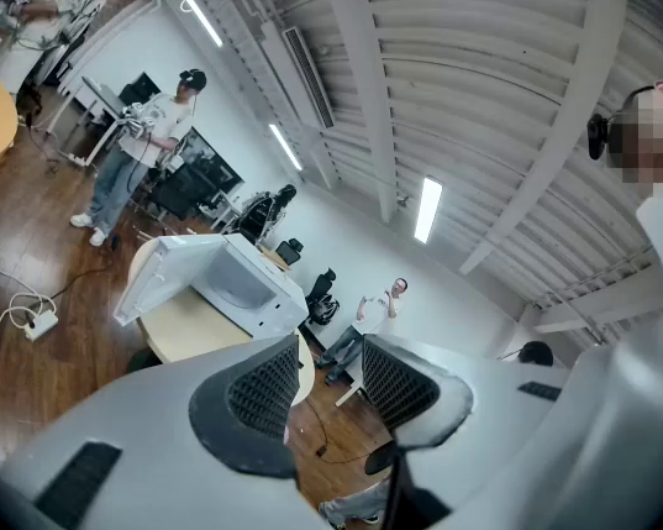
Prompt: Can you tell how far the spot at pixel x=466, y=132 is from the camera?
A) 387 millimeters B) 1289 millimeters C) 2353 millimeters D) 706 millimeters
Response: B

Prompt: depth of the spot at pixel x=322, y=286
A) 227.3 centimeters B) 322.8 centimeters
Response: B

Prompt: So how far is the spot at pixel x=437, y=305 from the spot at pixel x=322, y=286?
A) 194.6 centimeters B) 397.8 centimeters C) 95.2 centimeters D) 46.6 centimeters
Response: A

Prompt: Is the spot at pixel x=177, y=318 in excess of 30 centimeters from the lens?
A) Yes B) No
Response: A

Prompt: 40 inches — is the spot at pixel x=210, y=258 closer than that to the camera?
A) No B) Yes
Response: B

